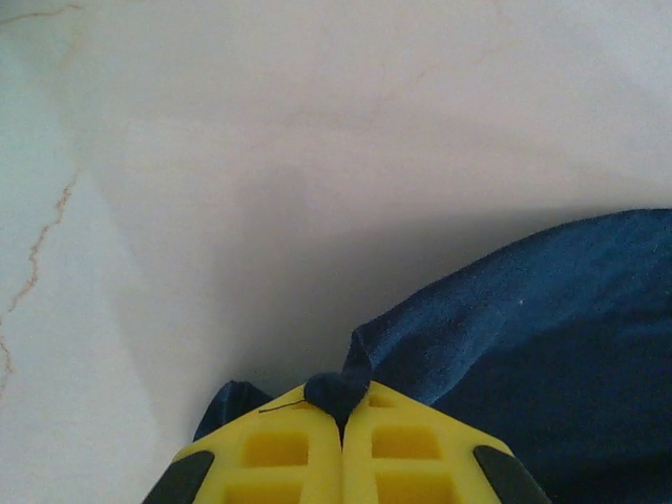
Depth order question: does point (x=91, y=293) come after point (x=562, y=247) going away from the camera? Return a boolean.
false
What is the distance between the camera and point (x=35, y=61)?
15.6 cm
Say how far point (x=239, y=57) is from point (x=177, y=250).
8.3 cm
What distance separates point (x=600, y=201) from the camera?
20.2 cm
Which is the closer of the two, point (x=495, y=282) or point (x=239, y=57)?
point (x=239, y=57)
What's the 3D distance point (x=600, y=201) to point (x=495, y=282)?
6.5 cm
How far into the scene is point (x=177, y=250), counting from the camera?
17.3 cm
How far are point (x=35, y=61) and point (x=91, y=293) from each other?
9.2 cm
